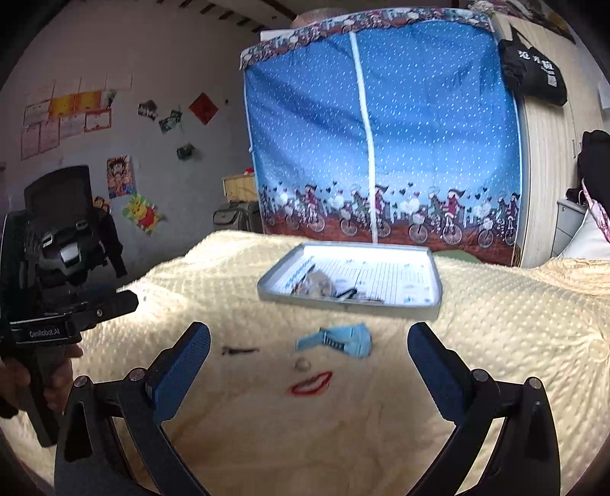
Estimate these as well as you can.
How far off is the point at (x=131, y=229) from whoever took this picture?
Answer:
171 centimetres or so.
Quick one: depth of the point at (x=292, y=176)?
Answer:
The point at (x=292, y=176) sits about 128 centimetres away.
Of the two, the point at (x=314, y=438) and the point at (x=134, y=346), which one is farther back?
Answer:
Probably the point at (x=134, y=346).
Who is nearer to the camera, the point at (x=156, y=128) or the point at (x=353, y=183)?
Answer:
The nearer one is the point at (x=353, y=183).
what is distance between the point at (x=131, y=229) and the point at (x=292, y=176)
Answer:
Roughly 162 centimetres.
